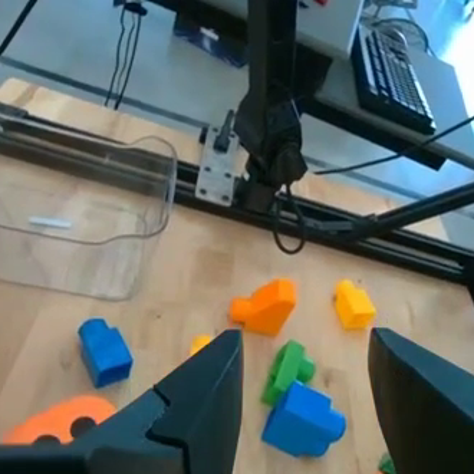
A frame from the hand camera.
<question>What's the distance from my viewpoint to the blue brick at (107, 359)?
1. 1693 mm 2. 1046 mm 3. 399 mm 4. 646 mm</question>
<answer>3. 399 mm</answer>
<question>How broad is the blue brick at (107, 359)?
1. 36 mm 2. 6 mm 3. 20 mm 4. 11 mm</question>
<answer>1. 36 mm</answer>
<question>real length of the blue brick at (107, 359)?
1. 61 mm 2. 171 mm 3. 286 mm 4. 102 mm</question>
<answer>1. 61 mm</answer>
